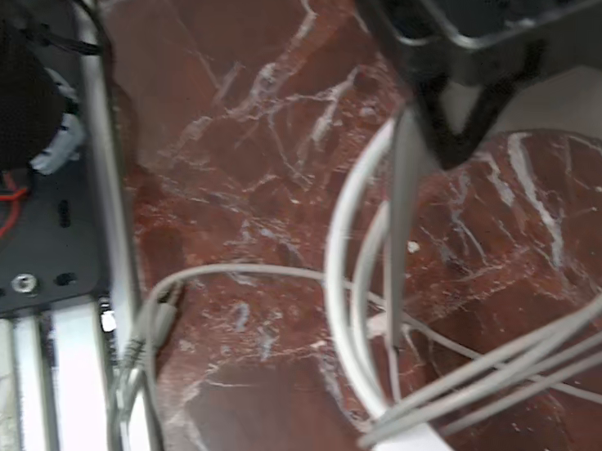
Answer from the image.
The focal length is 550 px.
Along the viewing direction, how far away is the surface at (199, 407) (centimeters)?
Close to 28.7 centimeters.
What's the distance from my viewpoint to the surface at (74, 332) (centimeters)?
The camera is 31.0 centimeters from the surface at (74, 332).
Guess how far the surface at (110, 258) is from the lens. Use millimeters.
The camera is 326 millimeters from the surface at (110, 258).
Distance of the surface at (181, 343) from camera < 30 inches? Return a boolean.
True
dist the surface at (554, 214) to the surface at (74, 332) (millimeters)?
About 273 millimeters.
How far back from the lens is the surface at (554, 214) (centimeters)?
I'd estimate 31.2 centimeters.
